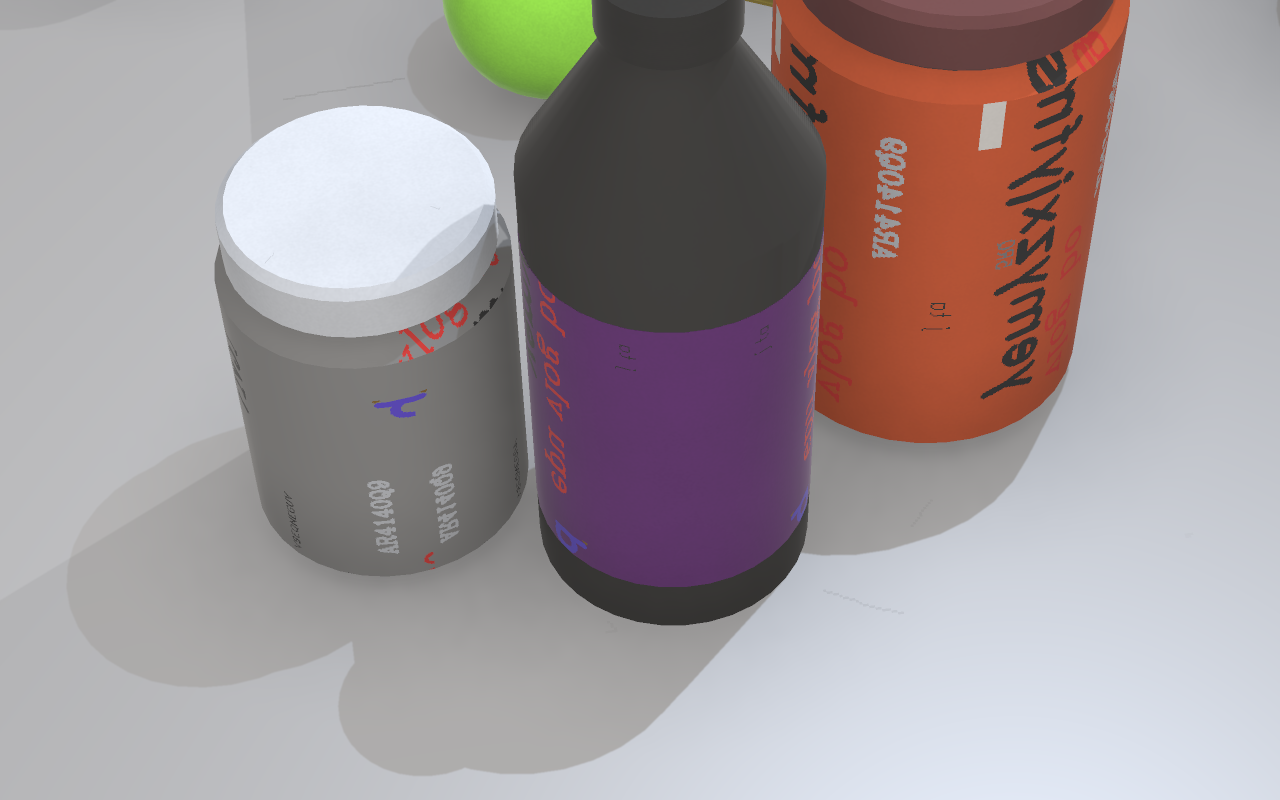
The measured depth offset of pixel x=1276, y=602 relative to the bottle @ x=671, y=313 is 0.082m.
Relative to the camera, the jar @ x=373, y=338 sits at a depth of 0.536m.
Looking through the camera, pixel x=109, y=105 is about 0.712m away.
